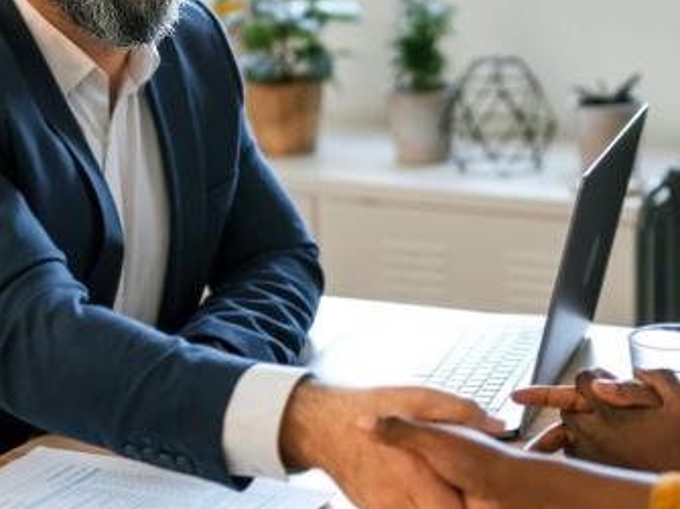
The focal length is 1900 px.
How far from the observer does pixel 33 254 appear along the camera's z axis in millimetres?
1783

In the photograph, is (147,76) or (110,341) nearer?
(110,341)

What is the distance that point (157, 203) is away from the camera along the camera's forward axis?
2.17m

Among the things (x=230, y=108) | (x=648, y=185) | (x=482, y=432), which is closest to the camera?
(x=482, y=432)

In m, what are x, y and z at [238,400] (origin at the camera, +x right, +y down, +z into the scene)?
(-0.08, 0.12, 1.60)

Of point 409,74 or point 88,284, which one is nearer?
point 88,284

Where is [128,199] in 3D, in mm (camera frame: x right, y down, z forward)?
(-232, -61, 2139)

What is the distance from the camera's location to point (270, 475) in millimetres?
1615

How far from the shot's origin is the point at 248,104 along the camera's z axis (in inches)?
148

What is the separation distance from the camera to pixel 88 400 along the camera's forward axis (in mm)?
1672

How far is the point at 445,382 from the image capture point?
196 cm

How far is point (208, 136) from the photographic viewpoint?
2.23 meters

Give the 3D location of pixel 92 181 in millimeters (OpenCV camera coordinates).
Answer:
(-251, -75, 1982)

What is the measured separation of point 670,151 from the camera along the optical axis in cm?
373

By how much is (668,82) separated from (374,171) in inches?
24.3

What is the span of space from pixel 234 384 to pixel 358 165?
215 cm

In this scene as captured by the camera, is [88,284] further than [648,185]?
No

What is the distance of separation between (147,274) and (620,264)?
139cm

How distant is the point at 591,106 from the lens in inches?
136

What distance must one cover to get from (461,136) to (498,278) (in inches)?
16.8

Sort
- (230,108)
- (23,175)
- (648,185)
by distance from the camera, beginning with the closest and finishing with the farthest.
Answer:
1. (23,175)
2. (230,108)
3. (648,185)

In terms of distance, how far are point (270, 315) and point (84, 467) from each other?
14.5 inches

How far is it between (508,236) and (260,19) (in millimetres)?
660
